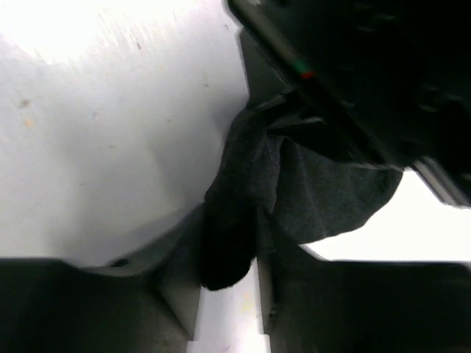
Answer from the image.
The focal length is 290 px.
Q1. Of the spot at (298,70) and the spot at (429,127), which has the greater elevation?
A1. the spot at (429,127)

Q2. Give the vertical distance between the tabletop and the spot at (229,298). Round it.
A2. about 0.00 meters

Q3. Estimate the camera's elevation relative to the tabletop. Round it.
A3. about 0.13 meters

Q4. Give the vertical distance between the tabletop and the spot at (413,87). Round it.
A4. about 0.10 meters

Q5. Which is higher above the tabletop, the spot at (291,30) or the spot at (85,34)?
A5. the spot at (291,30)

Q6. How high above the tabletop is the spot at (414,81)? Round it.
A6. about 0.10 meters

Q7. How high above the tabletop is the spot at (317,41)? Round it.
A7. about 0.09 meters

